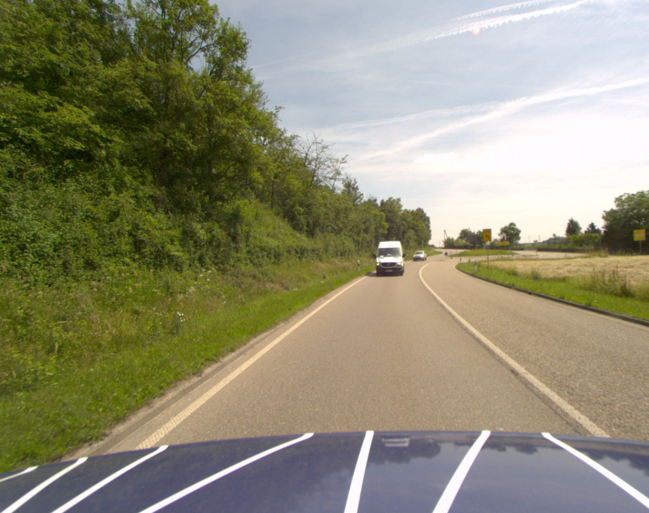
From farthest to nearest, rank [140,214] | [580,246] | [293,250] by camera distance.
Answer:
1. [580,246]
2. [293,250]
3. [140,214]

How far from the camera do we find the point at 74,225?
28.5 feet

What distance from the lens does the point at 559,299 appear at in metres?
10.4

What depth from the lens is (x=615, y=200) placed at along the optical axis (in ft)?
187

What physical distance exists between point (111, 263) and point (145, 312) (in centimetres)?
163

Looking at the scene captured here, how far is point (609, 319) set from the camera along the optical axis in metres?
7.38

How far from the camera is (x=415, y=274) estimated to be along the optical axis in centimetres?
2569

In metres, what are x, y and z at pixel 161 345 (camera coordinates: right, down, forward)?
(-3.18, 1.79, 7.40)

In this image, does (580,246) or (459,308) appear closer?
(459,308)

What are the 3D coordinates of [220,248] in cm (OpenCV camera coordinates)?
(-393, -32, 1422)

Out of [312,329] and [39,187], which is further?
[39,187]

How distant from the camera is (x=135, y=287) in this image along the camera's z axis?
367 inches

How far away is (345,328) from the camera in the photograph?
7.90 meters

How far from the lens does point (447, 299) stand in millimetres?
12134

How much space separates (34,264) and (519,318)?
10722 millimetres

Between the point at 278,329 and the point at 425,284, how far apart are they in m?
12.4

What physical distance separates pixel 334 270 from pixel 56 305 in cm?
1977

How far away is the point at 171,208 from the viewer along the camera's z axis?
12.7 m

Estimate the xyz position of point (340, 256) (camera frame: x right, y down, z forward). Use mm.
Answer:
(1836, -26, 34851)

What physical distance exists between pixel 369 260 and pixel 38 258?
130 ft

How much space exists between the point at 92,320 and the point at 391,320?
6.27 metres

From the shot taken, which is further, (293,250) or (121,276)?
(293,250)

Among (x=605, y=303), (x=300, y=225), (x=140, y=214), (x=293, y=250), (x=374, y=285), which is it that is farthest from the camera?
(x=300, y=225)
